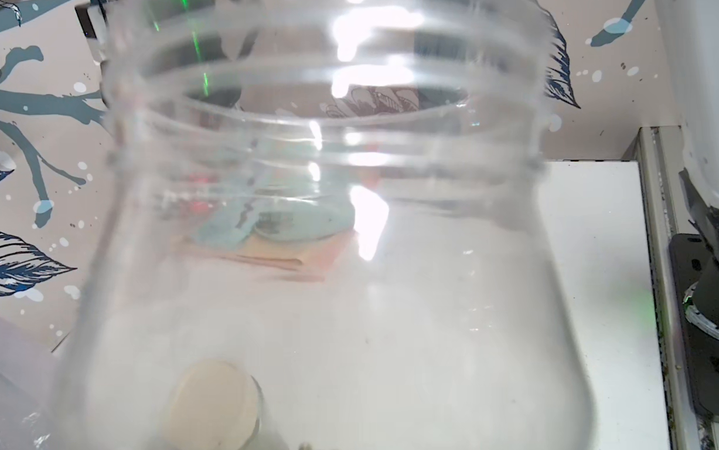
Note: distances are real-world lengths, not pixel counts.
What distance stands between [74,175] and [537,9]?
0.716 meters

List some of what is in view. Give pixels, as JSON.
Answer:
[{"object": "lidless clear jar", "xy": [317, 220]}]

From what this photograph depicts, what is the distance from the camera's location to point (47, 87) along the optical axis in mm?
542

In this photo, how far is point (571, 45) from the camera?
0.614 meters

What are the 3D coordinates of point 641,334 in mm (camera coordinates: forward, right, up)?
(412, 261, -100)

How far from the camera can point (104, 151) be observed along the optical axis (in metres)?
0.628

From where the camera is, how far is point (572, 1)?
58.4 centimetres

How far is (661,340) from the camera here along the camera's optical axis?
410 millimetres

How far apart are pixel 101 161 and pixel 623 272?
2.456 ft

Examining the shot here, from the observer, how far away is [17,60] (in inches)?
19.87

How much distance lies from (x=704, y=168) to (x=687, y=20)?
9.6 centimetres

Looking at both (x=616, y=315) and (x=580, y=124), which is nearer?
(x=616, y=315)

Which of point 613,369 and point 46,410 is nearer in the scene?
point 46,410

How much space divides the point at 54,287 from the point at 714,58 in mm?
753

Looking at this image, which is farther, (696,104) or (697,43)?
(696,104)

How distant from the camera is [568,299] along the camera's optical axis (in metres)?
0.450

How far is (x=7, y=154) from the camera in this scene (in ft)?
1.625

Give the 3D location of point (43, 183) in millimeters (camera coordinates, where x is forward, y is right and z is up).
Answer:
(538, -480, 60)
